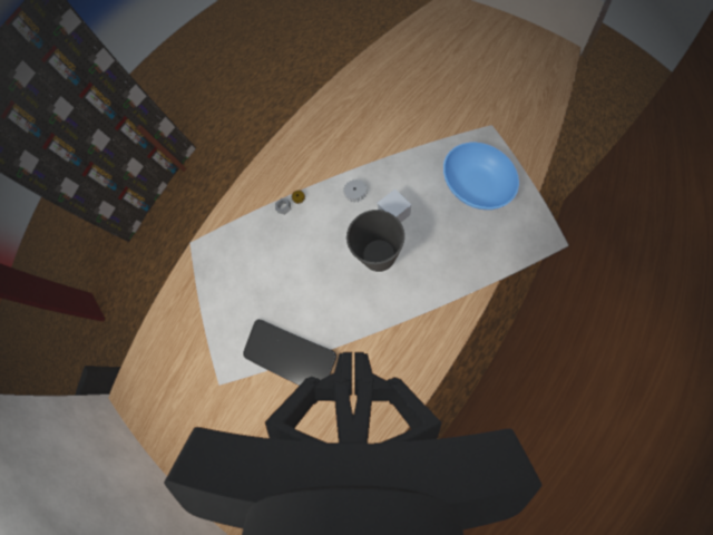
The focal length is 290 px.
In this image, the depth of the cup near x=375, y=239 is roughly 47 cm.
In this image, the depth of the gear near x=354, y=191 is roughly 49 cm.
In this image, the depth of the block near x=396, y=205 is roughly 44 cm.
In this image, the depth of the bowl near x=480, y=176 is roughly 48 cm.
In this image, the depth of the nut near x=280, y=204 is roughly 51 cm.
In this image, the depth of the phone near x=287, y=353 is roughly 44 cm.
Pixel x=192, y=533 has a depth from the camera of 31 cm.
